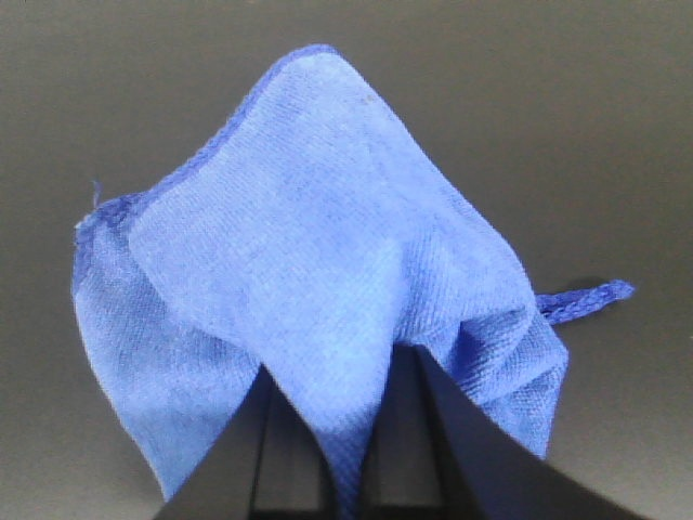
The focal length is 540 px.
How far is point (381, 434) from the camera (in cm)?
8.5
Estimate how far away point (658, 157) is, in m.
0.19
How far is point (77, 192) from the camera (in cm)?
18.6
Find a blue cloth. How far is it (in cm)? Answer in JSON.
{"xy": [309, 244], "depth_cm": 11.3}
